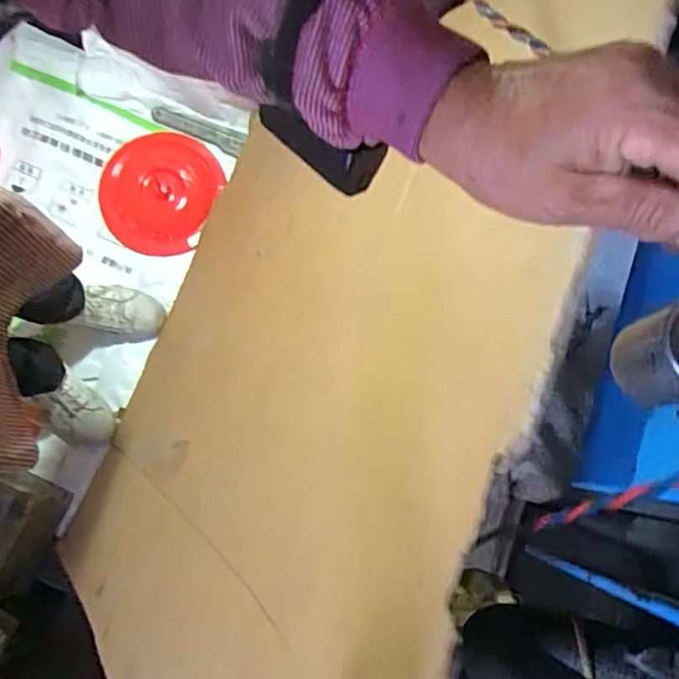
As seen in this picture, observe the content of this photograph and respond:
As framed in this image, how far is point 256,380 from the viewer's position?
898mm

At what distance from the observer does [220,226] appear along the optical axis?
3.973 ft

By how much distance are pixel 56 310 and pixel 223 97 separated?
516 mm

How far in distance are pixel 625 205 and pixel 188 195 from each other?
114.3 cm

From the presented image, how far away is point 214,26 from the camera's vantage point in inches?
10.76

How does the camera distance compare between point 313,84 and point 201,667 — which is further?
point 201,667

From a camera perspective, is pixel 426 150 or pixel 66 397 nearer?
pixel 426 150

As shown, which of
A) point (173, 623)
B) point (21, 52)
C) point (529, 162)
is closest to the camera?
point (529, 162)

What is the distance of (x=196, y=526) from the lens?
76.2cm

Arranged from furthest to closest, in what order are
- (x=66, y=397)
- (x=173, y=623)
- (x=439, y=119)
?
(x=66, y=397) > (x=173, y=623) > (x=439, y=119)

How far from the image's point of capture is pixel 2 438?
2.352 feet

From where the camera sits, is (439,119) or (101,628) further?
(101,628)

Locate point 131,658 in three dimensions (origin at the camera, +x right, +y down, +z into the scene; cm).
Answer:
(-26.6, 40.7, 78.1)

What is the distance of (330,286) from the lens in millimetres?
891

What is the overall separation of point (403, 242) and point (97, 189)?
2.457 ft

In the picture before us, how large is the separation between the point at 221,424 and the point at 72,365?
44.3 centimetres

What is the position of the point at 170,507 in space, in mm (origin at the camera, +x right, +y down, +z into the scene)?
(-231, 230, 834)

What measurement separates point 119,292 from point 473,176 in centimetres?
103.4

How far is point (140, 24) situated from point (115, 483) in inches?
35.02

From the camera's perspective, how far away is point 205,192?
125.9cm

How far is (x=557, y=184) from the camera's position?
0.230 metres

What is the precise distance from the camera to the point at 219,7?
262 mm

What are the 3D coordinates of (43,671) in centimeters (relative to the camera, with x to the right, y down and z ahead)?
(-59.6, 66.9, 123.1)
